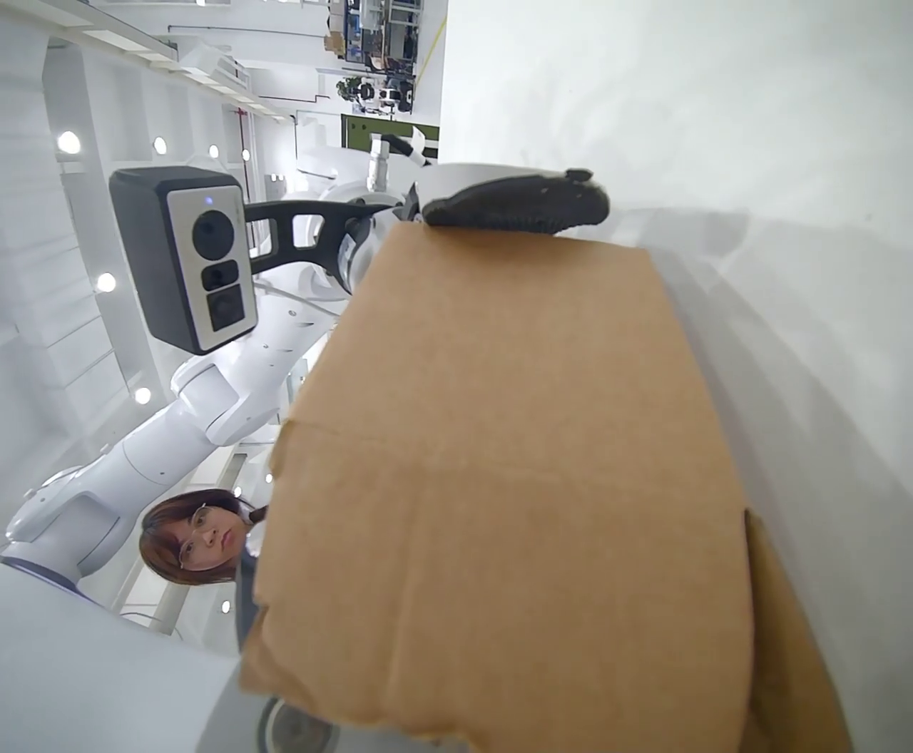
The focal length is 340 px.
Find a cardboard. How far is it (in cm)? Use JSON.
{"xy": [505, 547], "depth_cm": 5.2}
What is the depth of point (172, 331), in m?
0.127
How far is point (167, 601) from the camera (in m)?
3.620
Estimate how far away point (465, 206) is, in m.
0.088
